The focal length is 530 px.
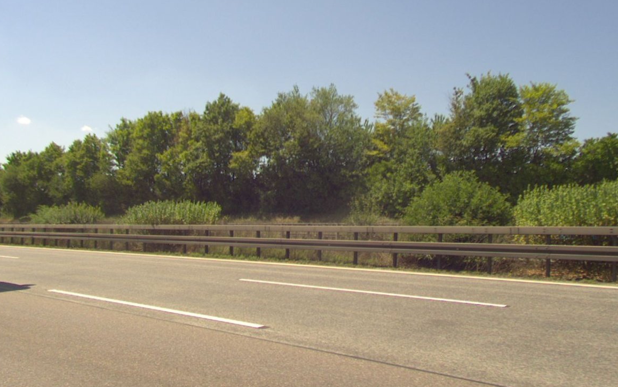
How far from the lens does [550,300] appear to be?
9.22 metres

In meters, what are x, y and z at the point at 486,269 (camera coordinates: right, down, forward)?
(4.73, 1.99, 14.49)

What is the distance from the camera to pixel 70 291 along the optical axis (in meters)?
10.6

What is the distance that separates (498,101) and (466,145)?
4.40 meters

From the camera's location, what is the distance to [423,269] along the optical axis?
14771 mm

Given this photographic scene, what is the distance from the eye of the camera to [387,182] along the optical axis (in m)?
43.3

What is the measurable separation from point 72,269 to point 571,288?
13.0 metres

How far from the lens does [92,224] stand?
2868 centimetres

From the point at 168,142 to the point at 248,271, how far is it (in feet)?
181

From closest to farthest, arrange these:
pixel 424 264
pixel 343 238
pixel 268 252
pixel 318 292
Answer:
pixel 318 292 < pixel 424 264 < pixel 343 238 < pixel 268 252

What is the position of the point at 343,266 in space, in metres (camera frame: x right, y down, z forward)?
(0.99, 2.07, 15.54)

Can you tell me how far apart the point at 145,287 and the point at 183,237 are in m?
11.7

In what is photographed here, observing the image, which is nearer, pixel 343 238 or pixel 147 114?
pixel 343 238

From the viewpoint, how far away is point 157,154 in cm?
6281

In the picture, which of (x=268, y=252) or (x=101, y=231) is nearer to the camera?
(x=268, y=252)

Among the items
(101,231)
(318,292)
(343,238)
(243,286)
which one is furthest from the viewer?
(101,231)

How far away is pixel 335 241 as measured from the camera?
1585cm

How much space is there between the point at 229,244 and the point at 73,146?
62963 millimetres

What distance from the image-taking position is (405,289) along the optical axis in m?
10.8

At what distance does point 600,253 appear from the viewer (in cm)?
1175

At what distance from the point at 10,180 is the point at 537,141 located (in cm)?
7201

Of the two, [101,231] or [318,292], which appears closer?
[318,292]

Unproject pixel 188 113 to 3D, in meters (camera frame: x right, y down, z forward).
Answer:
(-13.90, -8.93, 61.02)
